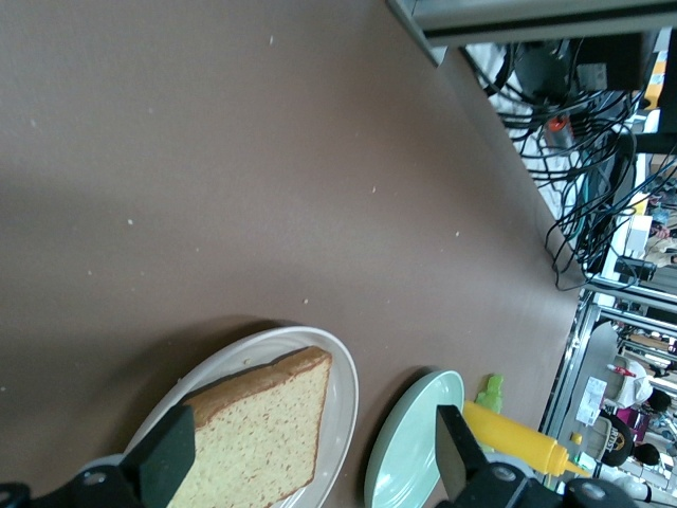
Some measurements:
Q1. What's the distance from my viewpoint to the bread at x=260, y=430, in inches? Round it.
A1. I'd say 10 inches.

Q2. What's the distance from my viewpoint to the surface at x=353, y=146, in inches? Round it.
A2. I'd say 12 inches.

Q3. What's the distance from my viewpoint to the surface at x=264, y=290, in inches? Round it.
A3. I'd say 11 inches.

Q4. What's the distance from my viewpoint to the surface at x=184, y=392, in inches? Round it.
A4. I'd say 8 inches.

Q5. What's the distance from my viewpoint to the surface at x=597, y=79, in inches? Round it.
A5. I'd say 20 inches.

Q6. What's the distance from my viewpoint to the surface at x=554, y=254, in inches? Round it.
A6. I'd say 34 inches.

